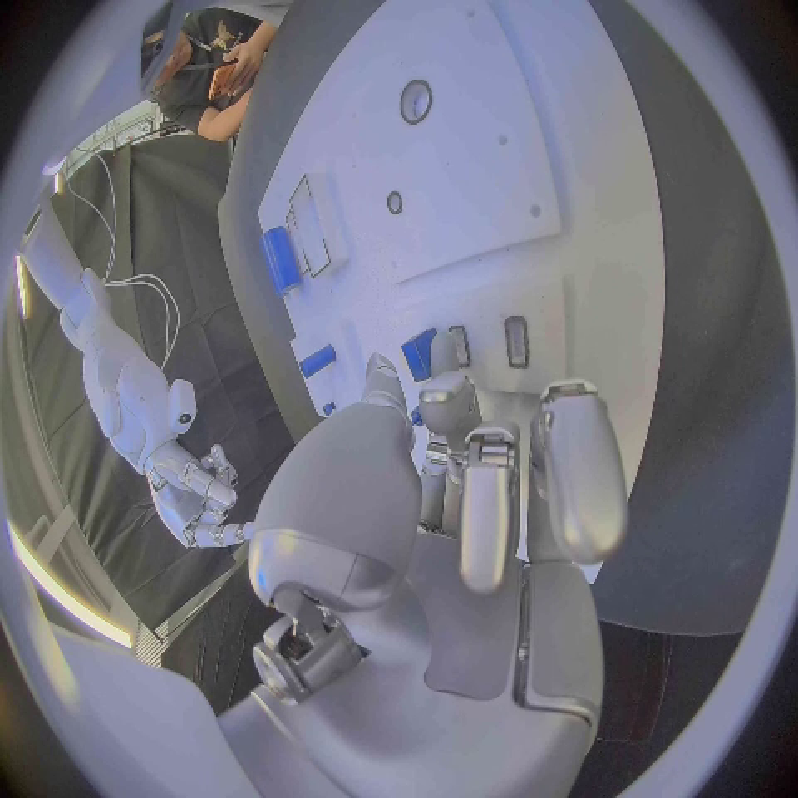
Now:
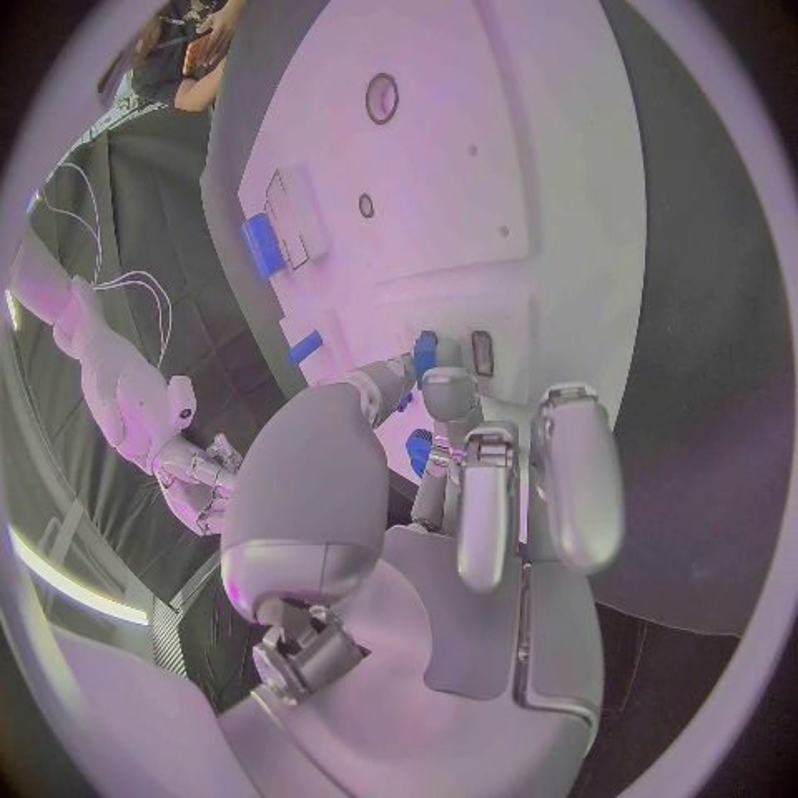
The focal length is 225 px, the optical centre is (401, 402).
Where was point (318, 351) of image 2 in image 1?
[330, 367]
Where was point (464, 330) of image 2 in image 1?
[497, 317]
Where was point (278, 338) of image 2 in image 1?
[287, 361]
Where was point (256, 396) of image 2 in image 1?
[259, 430]
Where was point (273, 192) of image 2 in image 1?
[298, 198]
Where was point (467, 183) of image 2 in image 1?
[499, 169]
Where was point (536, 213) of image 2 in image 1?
[563, 193]
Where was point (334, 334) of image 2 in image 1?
[349, 346]
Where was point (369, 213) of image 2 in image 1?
[398, 210]
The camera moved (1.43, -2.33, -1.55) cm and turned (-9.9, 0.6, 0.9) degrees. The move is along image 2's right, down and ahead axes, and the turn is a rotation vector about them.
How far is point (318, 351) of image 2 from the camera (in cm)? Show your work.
Match in image 1: (330, 367)
Lens distortion: too large to triangulate
Depth by eye ≈ 26.1 cm
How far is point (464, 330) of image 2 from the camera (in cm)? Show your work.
Match in image 1: (497, 317)
Lens distortion: too large to triangulate
Depth by eye ≈ 12.0 cm
